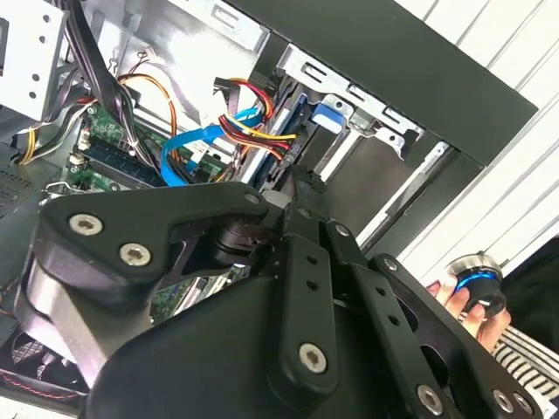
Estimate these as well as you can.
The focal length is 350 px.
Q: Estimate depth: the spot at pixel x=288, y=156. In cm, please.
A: Looks like 19.6 cm.
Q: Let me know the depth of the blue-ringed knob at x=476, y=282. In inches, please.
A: Depth: 16.2 in.
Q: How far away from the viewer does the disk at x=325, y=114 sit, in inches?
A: Looks like 7.1 in.
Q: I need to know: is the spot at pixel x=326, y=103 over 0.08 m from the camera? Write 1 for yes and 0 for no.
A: 1
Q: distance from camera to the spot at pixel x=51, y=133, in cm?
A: 34.8 cm.
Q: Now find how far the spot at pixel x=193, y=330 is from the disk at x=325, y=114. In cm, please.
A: My estimate is 14.2 cm.
